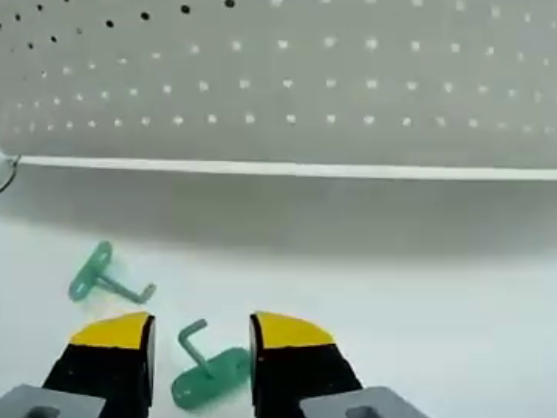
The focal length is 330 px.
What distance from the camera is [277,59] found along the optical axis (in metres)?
0.171

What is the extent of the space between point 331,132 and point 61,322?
0.706 ft

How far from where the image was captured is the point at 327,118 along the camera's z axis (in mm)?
201

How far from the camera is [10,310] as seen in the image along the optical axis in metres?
0.168

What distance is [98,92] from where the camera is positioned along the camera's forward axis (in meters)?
0.196

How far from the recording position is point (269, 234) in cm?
20.9

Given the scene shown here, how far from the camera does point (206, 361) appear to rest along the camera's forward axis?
15.5 centimetres

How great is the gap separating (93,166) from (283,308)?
211 millimetres

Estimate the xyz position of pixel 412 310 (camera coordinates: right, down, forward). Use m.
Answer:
(0.078, 0.058, 0.169)

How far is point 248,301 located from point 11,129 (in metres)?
0.278

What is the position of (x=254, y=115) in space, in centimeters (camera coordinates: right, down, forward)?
(-1.4, -6.0, 20.4)

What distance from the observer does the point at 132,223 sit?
21.8 cm

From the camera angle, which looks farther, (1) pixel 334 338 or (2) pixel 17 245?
(2) pixel 17 245

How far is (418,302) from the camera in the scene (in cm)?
17.2

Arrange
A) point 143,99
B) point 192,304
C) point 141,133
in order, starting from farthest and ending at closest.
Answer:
point 141,133
point 143,99
point 192,304

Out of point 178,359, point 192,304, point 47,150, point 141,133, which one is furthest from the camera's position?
point 47,150

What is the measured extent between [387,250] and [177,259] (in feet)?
0.431

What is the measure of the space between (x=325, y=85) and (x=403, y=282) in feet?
0.403

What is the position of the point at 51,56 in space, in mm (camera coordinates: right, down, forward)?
(-157, -107, 172)

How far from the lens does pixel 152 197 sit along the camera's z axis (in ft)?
0.770

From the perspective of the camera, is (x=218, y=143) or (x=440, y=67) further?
(x=218, y=143)

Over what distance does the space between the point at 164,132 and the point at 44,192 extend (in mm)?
139

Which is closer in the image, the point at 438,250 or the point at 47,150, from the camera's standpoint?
the point at 438,250
